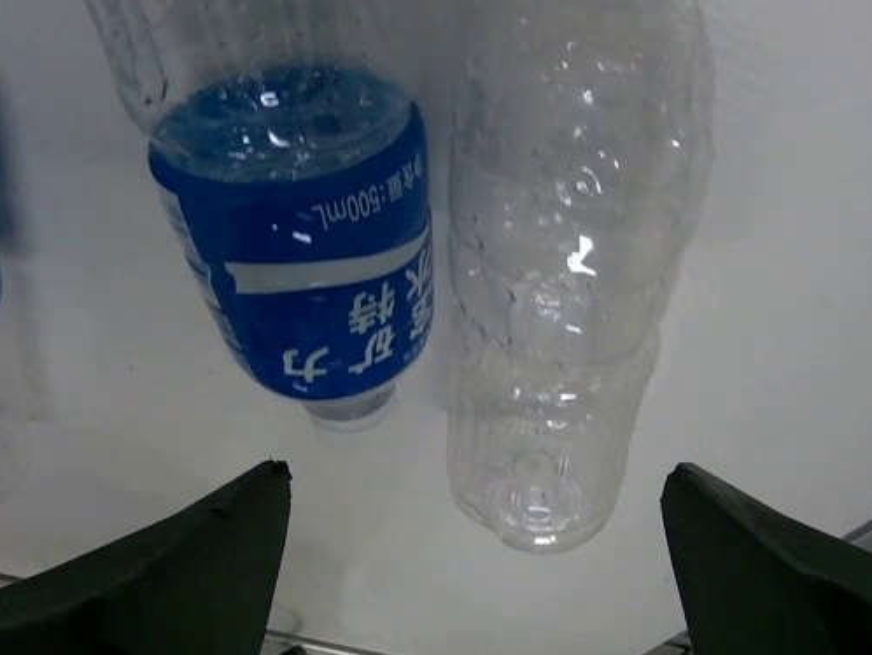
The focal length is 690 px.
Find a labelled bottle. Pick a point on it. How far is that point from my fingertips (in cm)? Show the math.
Where the fingertips would meet: at (474, 473), depth ~ 14.9 cm
Labelled bottle: at (328, 263), depth ~ 15.9 cm
Ahead = object depth - fingertip depth = 15.9 - 14.9 = 1.0 cm
Right of the fingertips ~ -3.4 cm
Down from the fingertips ~ -4.7 cm
Straight-line distance = sqrt(ahead**2 + right**2 + down**2) = sqrt(1.0**2 + (-3.4)**2 + (-4.7)**2) = 5.9 cm
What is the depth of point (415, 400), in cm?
28.2
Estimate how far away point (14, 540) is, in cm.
37.3
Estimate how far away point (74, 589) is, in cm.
8.0
